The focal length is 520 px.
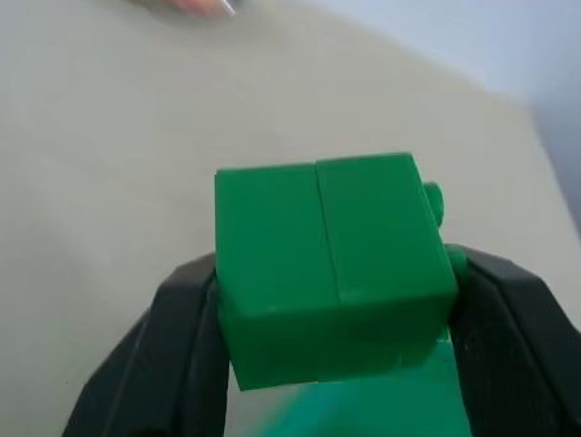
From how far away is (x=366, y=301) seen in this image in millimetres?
82

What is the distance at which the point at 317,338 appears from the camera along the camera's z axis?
0.087 meters

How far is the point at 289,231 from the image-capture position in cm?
9.0

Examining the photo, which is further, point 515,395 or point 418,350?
point 418,350

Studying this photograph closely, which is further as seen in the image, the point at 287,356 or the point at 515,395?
the point at 287,356

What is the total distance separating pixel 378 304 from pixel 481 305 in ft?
0.052

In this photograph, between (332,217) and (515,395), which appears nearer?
(515,395)

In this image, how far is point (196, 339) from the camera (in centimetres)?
6.8

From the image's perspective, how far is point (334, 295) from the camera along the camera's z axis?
0.269ft

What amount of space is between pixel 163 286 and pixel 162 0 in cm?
41.7

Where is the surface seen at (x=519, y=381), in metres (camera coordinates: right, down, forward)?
(0.030, 0.021, 0.065)

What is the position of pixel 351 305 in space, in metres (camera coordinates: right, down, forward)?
(0.010, 0.014, 0.081)

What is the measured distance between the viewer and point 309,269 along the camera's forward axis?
85mm

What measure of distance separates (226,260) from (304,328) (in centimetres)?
1.7

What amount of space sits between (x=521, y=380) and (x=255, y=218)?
0.164ft

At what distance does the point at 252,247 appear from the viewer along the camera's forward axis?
0.088 meters

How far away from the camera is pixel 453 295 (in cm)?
8.3

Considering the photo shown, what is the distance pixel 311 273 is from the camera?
0.277ft

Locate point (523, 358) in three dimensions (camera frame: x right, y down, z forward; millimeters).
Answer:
(30, 18, 64)

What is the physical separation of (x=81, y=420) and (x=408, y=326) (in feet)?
0.173
